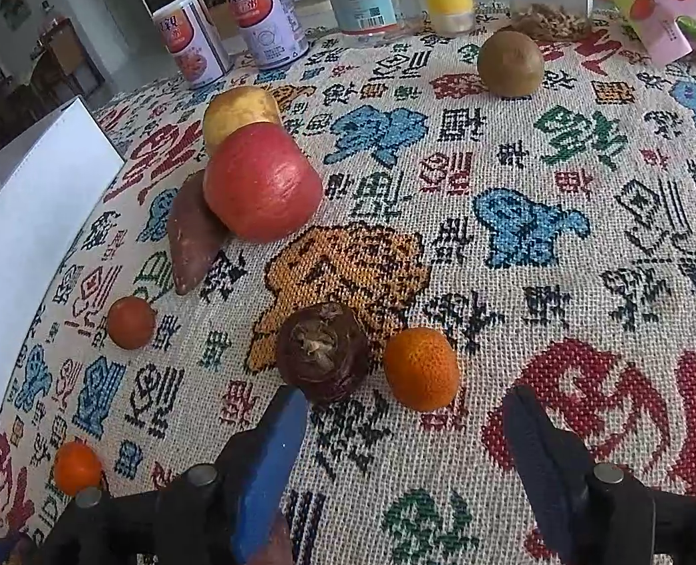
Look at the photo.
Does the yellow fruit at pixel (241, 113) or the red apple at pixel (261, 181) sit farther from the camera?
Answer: The yellow fruit.
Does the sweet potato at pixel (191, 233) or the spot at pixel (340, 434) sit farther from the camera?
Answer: The sweet potato at pixel (191, 233).
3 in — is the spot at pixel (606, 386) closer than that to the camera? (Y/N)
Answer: N.
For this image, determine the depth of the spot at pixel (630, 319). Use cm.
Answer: About 14.4 cm.
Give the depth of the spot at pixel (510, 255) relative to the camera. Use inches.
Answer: About 7.2 in.
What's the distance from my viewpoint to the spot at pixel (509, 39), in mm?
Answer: About 225 mm.
